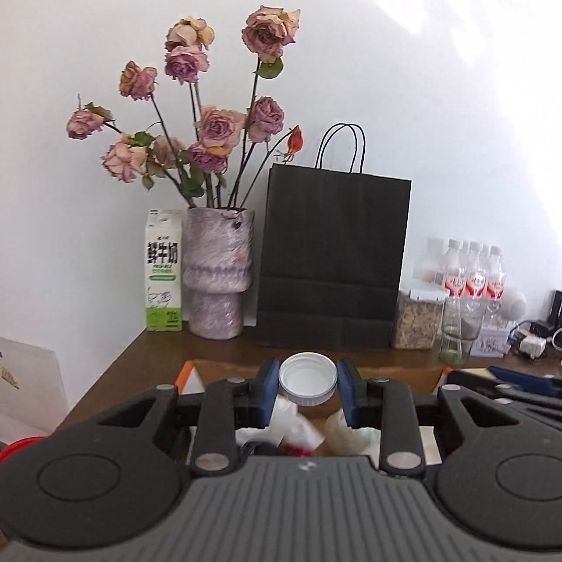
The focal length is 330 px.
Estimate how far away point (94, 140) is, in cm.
58.0
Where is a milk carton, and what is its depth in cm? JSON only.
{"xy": [164, 226], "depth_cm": 55.8}
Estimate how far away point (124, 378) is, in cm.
41.5
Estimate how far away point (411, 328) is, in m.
0.623
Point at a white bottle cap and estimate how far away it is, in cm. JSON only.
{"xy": [307, 376], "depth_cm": 13.5}
